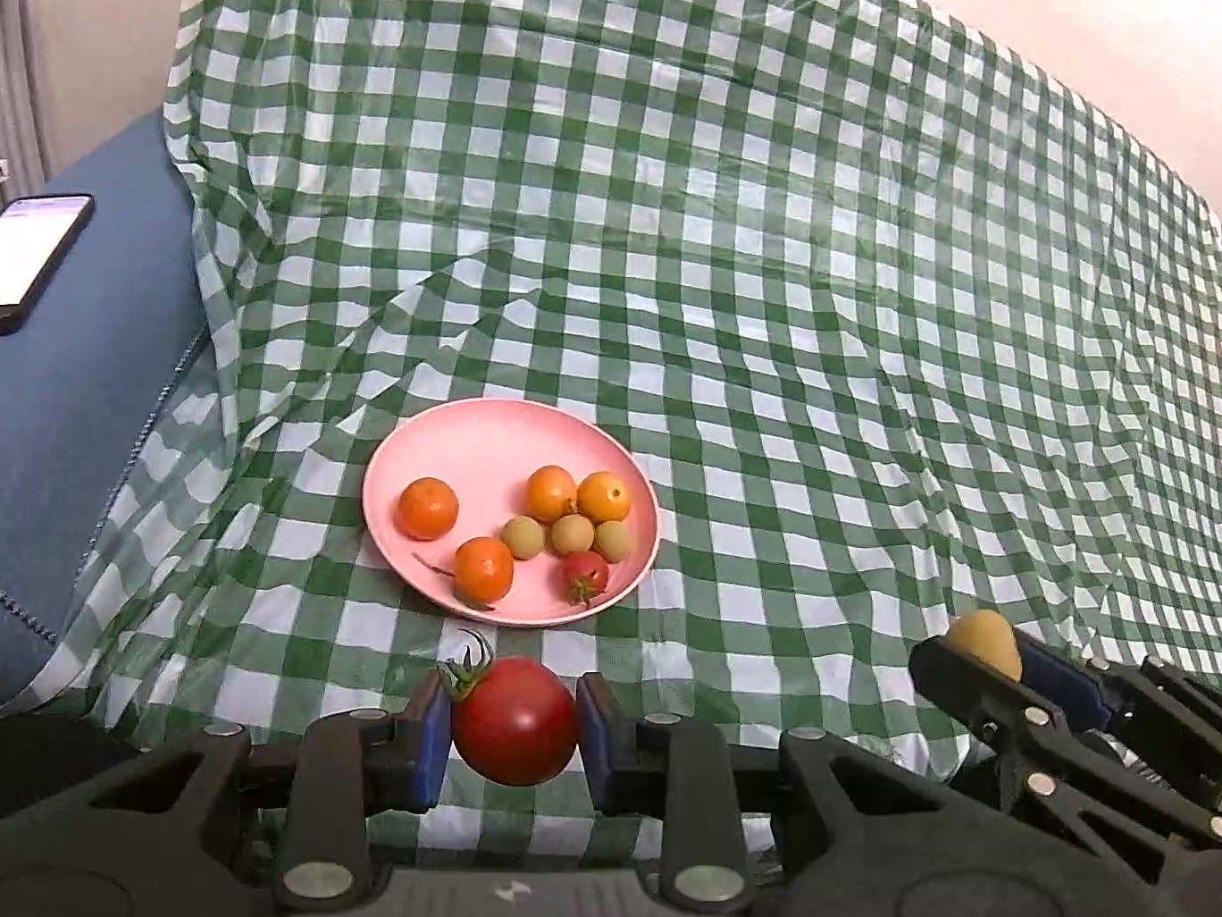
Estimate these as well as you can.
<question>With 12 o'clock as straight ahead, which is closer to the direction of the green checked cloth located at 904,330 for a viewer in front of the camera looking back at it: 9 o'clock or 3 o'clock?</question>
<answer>9 o'clock</answer>
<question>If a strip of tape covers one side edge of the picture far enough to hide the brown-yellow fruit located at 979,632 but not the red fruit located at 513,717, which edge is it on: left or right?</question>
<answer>right</answer>
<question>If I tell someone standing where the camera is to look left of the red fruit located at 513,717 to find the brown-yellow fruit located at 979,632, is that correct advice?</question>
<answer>no</answer>
